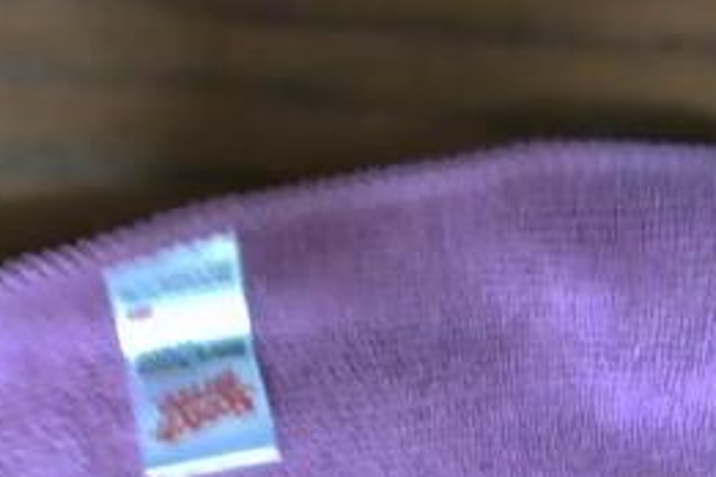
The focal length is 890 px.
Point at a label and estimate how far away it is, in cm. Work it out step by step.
Pixel: (201, 409)
Endpoints: (169, 251), (213, 471)
Apparent size = sqrt((213 - 169)^2 + (471 - 251)^2) = 224 px
Physical size ≈ 3.6 cm
Depth = focal length * physical size / apparent size = 890 * 3.6 / 224 = 14.3 cm
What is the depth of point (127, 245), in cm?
13.9
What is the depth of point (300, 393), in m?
0.14
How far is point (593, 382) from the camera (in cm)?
14.6
